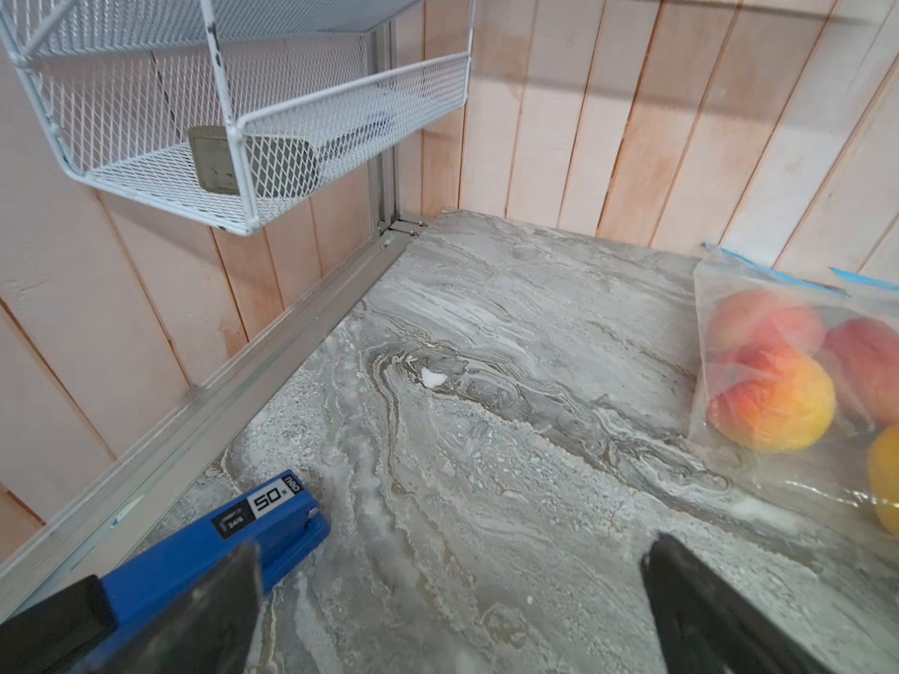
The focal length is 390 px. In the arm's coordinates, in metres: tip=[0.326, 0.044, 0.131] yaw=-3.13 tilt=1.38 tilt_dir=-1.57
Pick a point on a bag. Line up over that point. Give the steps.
Bag: pixel (858, 420)
Spot straight below the gripper: below the picture
Error right in the picture ≈ 0.246 m
Error up in the picture ≈ 0.110 m
Picture right, in the arm's axes = (cos(yaw), sin(yaw)) = (cos(-3.13), sin(-3.13)) = (-1.000, -0.012)
Picture up, in the arm's axes = (-sin(yaw), cos(yaw)) = (0.012, -1.000)
Move = error right × picture right + error up × picture up = 0.246 × (-1.000, -0.012) + 0.110 × (0.012, -1.000) = (-0.245, -0.113) m
New position = tip + move = (0.326, 0.044) + (-0.245, -0.113) = (0.081, -0.069) m
Length of the move = √((-0.245)² + (-0.113)²) = 0.270 m
Lined up before the move (within 0.02 m)? 0.270 ≥ 0.02, so no
